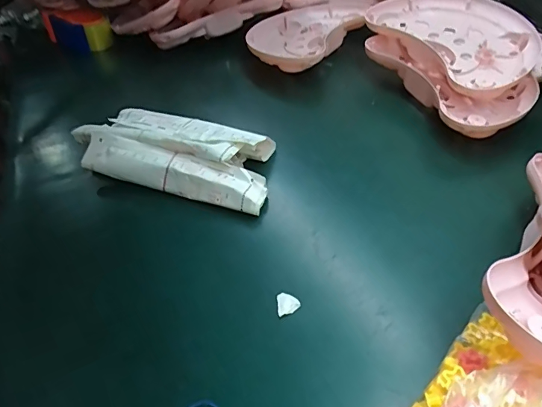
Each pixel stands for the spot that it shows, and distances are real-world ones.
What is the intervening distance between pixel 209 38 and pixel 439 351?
0.877m

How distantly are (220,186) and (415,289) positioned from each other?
0.293 meters

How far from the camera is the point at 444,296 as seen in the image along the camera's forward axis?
1.589ft

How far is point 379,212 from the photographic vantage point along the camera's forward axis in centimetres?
59.8

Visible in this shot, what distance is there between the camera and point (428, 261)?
1.726 ft

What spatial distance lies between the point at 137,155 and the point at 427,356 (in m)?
0.474

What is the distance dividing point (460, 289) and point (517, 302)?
0.285 ft

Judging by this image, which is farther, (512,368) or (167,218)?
(167,218)

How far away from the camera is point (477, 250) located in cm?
53.0

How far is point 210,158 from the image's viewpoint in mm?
617

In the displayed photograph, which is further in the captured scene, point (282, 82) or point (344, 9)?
point (344, 9)

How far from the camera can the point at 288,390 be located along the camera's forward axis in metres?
0.426

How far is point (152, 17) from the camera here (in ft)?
2.955

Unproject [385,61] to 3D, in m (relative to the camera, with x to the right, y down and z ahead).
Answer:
(0.238, -0.295, 0.877)

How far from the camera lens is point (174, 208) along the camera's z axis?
2.045ft

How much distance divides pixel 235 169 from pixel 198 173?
2.16 inches

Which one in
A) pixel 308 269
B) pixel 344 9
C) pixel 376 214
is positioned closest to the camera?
pixel 308 269

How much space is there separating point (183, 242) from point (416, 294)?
0.308 m

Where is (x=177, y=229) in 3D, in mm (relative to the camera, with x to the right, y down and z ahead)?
(-133, 36, 604)

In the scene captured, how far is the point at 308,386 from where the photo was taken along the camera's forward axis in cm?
42.9

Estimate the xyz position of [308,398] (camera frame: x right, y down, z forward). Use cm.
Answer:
(3.7, 19.4, 41.9)

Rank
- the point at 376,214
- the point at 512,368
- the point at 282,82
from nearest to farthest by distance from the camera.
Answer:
the point at 512,368
the point at 376,214
the point at 282,82

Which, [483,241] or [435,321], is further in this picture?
[483,241]
